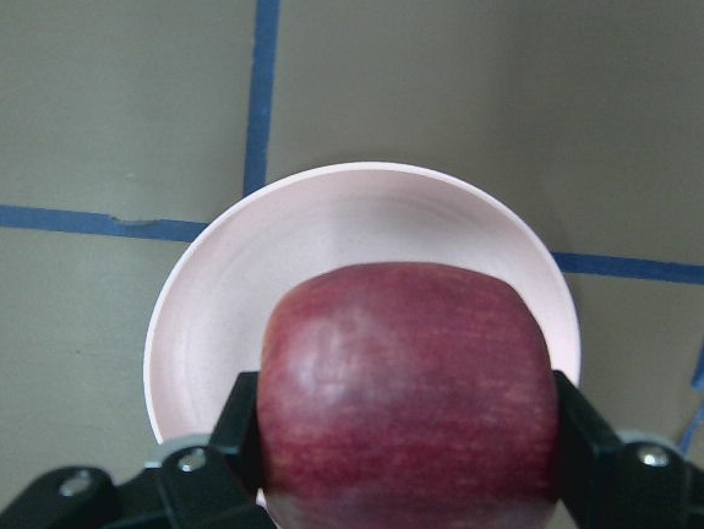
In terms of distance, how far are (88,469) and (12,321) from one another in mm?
204

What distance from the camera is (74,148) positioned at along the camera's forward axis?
0.26 m

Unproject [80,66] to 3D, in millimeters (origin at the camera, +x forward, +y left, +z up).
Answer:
(248, 117, 86)

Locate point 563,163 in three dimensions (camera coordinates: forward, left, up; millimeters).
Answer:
(268, -100, 48)

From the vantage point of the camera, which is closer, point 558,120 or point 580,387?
point 558,120

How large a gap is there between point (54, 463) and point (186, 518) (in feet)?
0.81

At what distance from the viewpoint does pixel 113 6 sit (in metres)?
0.24

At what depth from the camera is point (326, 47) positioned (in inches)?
9.84

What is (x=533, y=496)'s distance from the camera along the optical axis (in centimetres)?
11.9

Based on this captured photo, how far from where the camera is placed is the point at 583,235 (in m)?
0.28

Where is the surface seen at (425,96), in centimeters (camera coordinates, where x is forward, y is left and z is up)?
(25.7, -3.3, 7.6)

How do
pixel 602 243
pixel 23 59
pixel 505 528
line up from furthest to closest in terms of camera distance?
pixel 602 243
pixel 23 59
pixel 505 528

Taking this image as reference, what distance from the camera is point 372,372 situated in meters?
0.12

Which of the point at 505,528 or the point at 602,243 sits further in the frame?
the point at 602,243

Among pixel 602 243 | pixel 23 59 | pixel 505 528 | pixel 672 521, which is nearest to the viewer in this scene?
pixel 672 521

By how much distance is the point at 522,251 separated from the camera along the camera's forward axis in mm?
255

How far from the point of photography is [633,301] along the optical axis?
0.29 meters

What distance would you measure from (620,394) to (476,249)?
0.12 m

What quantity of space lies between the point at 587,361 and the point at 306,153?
0.18 meters

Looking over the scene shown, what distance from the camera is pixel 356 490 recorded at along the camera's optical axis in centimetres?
11.5

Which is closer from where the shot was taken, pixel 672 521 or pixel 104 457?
pixel 672 521

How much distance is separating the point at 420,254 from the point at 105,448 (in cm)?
18.8

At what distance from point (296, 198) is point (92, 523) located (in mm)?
170
